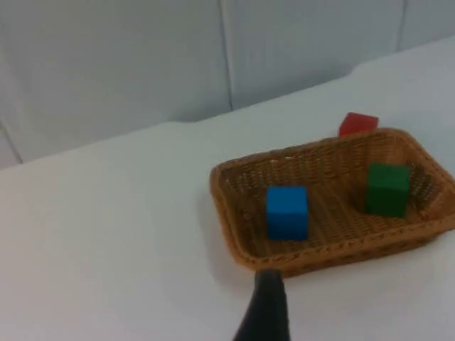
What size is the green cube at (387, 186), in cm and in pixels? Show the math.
Actual span: about 6.7 cm
Opposite edges: (386, 216), (389, 165)
Span in the image = sqrt((389 - 386)^2 + (216 - 165)^2) = 51 px
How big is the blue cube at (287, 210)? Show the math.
Actual span: about 6.6 cm
Opposite edges: (287, 187), (287, 239)
Span in the image = 239 - 187 = 52 px
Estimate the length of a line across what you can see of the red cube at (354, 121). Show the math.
Actual span: about 6.1 cm
Opposite edges: (340, 125), (377, 117)
Span in the image = sqrt((377 - 340)^2 + (125 - 117)^2) = 38 px
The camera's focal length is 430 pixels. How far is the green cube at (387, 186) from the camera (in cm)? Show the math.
Distance = focal length * actual span / span in the image = 430 * 6.7 / 51 = 56.5 cm
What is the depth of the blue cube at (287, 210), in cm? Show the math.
Distance = focal length * actual span / span in the image = 430 * 6.6 / 52 = 54.6 cm
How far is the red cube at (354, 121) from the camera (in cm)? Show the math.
Distance = focal length * actual span / span in the image = 430 * 6.1 / 38 = 69.0 cm
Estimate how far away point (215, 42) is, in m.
0.768
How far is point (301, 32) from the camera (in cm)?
82.9
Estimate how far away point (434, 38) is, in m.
0.987
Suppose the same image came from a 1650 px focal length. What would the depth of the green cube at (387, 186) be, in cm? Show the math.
Distance = focal length * actual span / span in the image = 1650 * 6.7 / 51 = 216.8 cm
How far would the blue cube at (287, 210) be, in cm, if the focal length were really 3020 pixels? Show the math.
Distance = focal length * actual span / span in the image = 3020 * 6.6 / 52 = 383.3 cm
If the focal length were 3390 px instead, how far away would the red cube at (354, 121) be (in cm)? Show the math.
Distance = focal length * actual span / span in the image = 3390 * 6.1 / 38 = 544.2 cm
